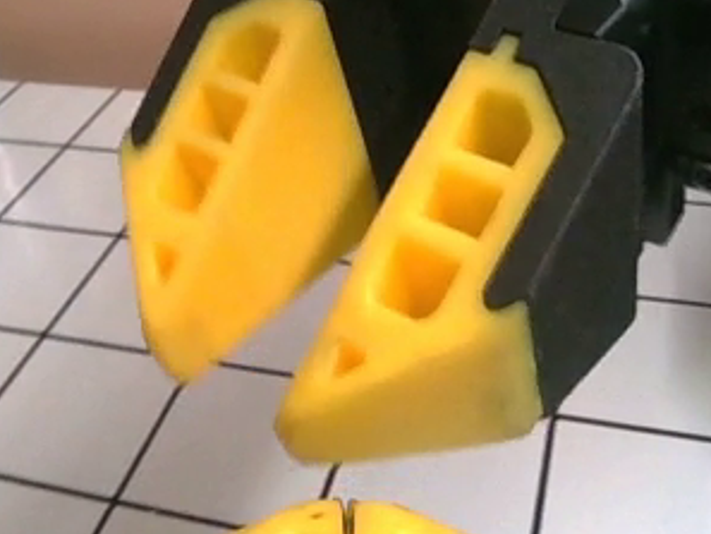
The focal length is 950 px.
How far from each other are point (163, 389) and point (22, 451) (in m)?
0.08

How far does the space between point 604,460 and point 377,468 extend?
110 mm

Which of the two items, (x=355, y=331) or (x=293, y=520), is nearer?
(x=293, y=520)

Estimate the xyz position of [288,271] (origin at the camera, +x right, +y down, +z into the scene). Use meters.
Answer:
(-0.012, 0.001, 0.166)

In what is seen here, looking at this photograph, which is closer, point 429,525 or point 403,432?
point 429,525

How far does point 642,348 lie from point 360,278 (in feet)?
1.38

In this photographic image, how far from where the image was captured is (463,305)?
12.5 cm

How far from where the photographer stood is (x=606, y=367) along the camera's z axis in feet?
1.68

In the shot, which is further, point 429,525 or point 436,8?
point 436,8

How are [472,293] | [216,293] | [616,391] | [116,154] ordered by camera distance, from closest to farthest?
[472,293], [216,293], [616,391], [116,154]

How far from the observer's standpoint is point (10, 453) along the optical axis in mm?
496

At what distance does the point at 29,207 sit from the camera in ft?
2.22

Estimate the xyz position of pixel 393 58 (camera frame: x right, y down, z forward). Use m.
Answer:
(0.007, -0.038, 0.173)

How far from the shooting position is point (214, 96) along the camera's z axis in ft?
0.50

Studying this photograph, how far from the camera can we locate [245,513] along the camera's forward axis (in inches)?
18.00

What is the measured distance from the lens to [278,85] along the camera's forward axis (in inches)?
5.82

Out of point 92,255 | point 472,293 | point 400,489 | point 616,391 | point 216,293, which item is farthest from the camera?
point 92,255

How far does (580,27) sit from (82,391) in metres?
0.45

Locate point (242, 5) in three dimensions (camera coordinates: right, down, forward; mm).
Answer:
(-19, -43, 155)

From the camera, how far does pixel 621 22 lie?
0.13m

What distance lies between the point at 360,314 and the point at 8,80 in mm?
887

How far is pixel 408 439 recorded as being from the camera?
13.8cm

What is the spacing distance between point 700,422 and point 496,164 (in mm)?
391
